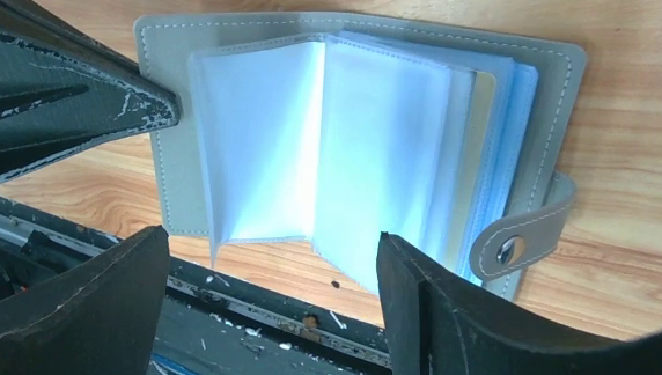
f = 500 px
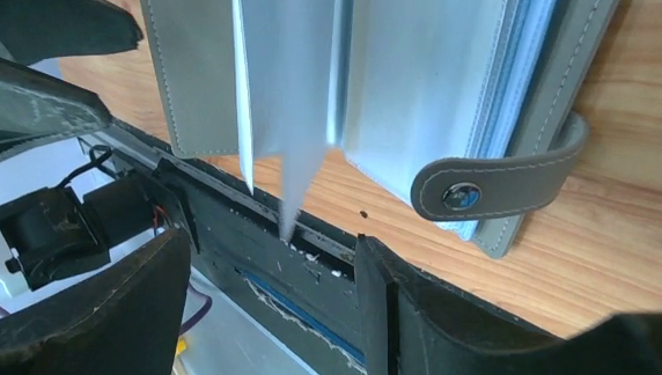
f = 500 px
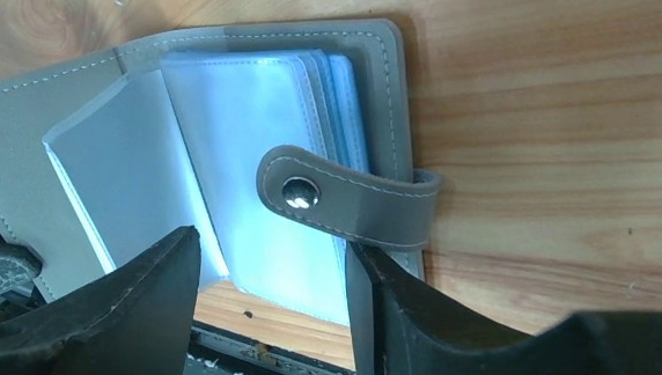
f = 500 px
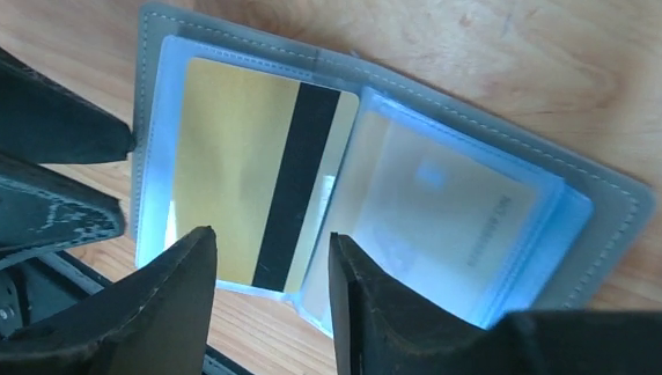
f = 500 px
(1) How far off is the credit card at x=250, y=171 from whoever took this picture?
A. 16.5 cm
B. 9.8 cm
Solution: A
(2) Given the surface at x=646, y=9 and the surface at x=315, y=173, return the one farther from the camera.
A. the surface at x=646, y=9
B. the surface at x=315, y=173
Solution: B
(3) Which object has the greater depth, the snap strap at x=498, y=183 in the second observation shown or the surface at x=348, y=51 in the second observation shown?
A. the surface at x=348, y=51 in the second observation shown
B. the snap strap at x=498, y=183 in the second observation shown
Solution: A
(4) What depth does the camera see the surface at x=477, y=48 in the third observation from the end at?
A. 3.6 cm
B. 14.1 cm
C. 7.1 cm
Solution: B
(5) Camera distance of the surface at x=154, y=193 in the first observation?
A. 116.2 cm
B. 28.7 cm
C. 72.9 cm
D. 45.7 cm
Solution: B
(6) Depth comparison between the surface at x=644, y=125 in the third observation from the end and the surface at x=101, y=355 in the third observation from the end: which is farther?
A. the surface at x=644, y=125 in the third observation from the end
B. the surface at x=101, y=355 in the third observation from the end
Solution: A
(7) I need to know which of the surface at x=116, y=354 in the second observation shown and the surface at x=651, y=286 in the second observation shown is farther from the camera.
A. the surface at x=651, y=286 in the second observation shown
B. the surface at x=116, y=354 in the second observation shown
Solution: A
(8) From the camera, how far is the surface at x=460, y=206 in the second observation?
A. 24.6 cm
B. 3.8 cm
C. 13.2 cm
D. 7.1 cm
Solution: C
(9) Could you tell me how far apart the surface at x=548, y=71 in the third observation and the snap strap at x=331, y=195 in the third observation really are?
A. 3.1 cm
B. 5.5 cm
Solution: B
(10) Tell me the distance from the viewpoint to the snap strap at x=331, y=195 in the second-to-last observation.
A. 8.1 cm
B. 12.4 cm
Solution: B
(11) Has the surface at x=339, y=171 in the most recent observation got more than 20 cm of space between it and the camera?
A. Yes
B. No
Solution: B
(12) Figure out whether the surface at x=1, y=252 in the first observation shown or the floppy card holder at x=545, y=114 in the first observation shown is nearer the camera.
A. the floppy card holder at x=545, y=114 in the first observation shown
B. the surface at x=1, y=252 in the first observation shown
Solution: A
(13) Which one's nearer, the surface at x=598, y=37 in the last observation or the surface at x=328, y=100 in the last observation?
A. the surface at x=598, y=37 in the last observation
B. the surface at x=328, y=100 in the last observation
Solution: A
